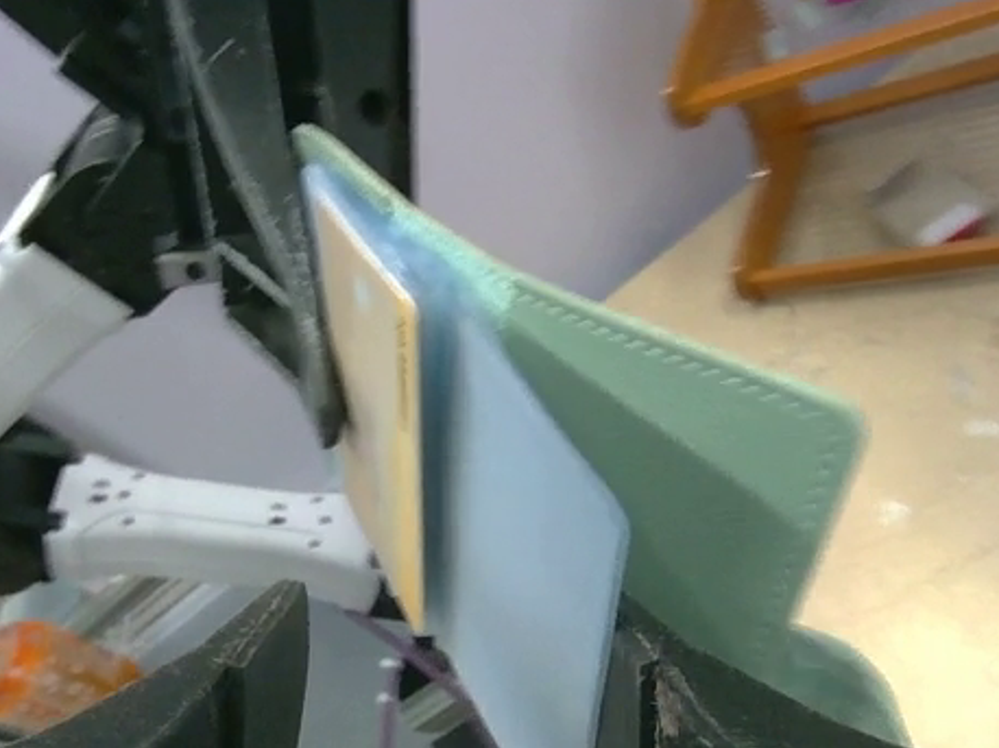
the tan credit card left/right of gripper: left
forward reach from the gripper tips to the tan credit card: 5.3 cm
